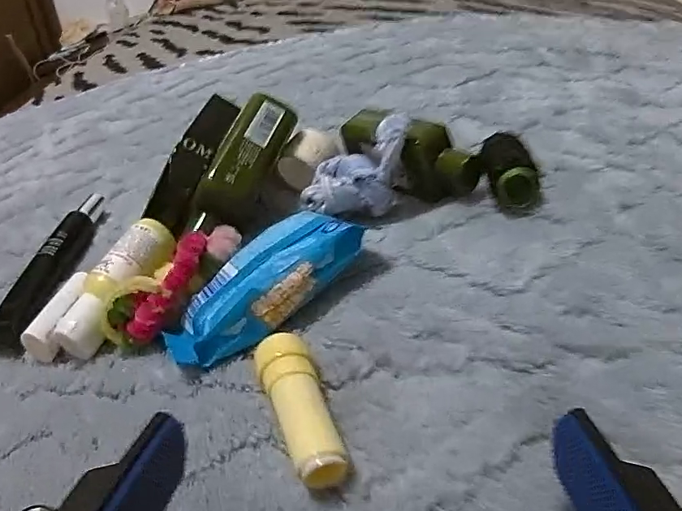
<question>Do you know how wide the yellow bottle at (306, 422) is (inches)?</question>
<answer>Looks like 0.7 inches.</answer>
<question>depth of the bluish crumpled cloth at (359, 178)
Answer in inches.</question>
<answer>9.6 inches from the camera.</answer>
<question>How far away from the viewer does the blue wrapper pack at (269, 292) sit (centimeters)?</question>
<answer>About 19.1 centimeters from the camera.</answer>
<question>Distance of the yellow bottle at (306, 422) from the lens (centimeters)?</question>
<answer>About 14.6 centimeters from the camera.</answer>
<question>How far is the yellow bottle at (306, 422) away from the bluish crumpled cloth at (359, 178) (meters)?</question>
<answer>Straight line: 0.137 meters.</answer>
